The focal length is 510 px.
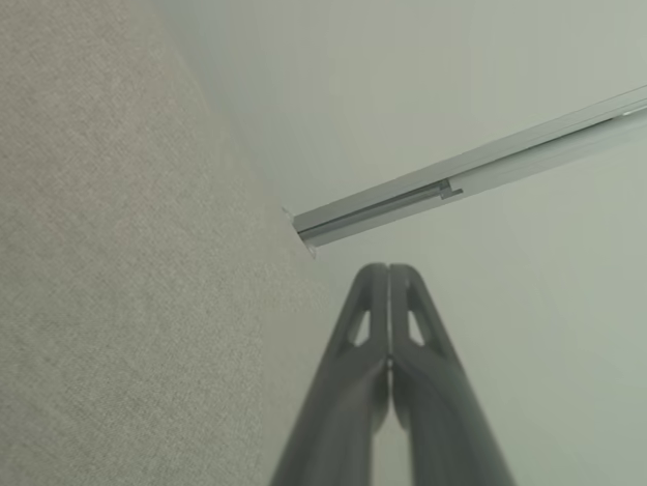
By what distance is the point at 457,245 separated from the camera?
80.0 cm

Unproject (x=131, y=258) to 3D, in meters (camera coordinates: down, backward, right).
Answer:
(0.007, -0.247, -0.086)

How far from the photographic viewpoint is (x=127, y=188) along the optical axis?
26.3 centimetres

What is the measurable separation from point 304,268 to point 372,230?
378 millimetres

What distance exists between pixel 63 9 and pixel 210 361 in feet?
0.634

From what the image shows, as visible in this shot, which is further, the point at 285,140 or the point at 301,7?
the point at 285,140

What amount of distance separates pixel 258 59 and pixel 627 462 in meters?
1.096

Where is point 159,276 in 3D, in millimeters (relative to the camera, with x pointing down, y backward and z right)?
(16, -259, -78)

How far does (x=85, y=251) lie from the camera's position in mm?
225

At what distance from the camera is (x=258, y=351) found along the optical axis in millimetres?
315

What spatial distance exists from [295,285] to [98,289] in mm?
201

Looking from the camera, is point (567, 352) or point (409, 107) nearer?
point (409, 107)

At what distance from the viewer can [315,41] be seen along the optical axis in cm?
65.6

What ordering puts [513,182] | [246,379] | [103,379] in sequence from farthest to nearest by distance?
[513,182] → [246,379] → [103,379]

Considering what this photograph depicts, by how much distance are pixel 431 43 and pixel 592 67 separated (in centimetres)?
21.6

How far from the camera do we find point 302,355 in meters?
0.365

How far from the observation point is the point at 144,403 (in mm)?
223

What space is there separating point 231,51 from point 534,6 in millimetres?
389

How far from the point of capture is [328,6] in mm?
630

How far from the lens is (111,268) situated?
0.764ft

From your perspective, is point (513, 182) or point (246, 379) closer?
point (246, 379)

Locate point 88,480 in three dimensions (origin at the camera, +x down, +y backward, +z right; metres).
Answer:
(0.084, -0.189, -0.082)

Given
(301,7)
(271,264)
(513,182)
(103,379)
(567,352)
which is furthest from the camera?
(567,352)
